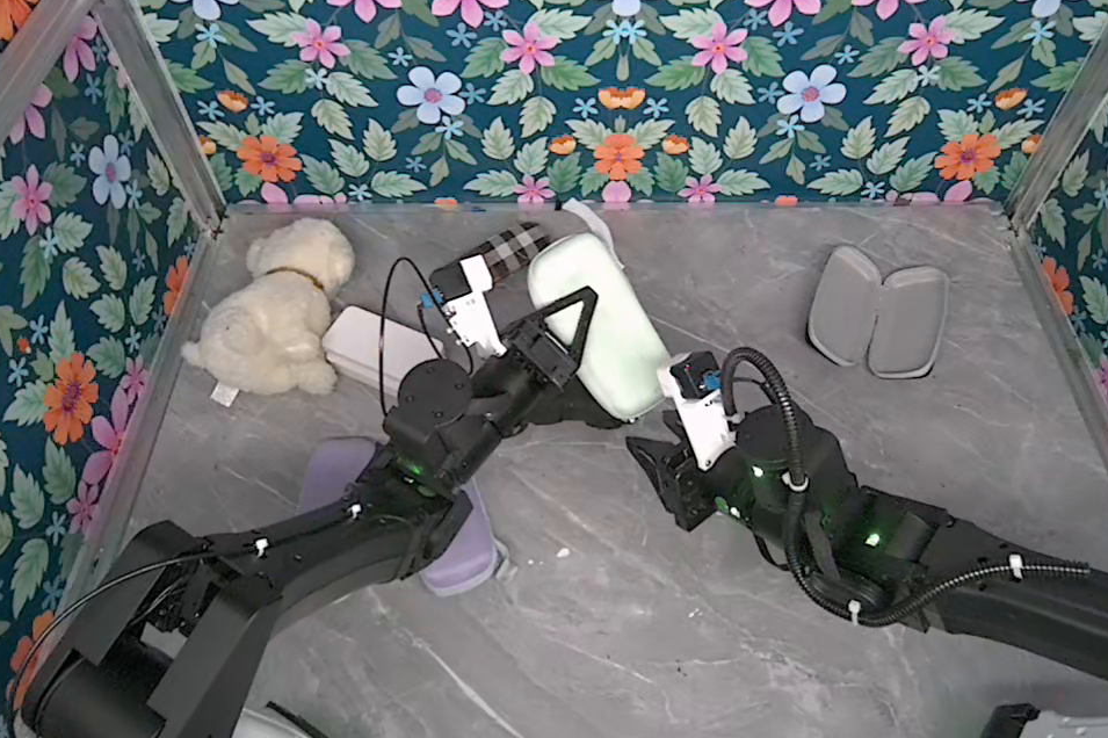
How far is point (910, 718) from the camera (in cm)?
80.5
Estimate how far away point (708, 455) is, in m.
0.71
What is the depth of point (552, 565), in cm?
90.5
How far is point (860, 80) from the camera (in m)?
1.11
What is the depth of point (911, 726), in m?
0.80
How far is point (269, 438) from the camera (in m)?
1.00
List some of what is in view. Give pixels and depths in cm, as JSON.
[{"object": "white plush dog toy", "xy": [262, 332], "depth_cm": 98.1}, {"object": "open beige case", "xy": [892, 323], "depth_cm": 109.8}]
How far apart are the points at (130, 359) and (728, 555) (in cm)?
76.8
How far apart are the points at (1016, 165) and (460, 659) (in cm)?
99.8
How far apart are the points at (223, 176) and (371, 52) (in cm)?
32.7
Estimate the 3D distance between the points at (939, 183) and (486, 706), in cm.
93.4
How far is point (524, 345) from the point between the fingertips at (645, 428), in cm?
16.7
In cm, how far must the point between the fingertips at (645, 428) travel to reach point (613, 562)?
19.5
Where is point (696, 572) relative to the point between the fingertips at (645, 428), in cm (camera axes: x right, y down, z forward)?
6.2, 16.8, 9.6
